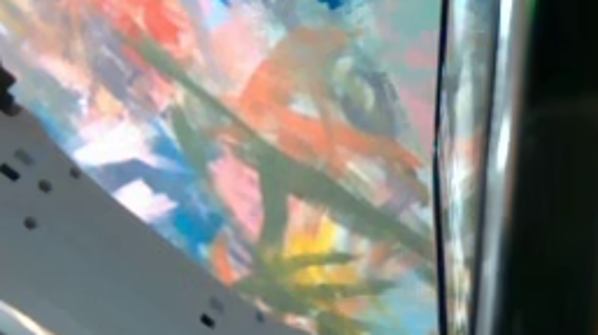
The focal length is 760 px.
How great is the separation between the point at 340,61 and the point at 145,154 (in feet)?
1.38

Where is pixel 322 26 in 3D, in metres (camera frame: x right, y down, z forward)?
(0.034, -0.175, 0.959)

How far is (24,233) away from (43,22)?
879 millimetres

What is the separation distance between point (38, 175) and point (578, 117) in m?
0.32

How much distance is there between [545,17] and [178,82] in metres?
1.11

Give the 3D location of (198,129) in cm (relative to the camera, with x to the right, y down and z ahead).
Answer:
(-13.9, -5.6, 118.2)

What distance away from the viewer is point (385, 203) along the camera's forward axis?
1128 millimetres

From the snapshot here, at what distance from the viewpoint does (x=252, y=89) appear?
1.08 m

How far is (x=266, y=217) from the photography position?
4.158 ft

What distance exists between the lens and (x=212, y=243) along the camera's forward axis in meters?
1.37

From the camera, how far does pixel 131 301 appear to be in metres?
0.35

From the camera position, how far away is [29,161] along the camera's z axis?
345 mm

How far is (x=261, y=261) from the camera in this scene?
4.442 ft

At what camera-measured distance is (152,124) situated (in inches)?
47.75

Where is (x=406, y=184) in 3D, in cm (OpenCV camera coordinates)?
(15.7, 2.5, 108.6)

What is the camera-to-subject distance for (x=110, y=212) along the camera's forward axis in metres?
0.36
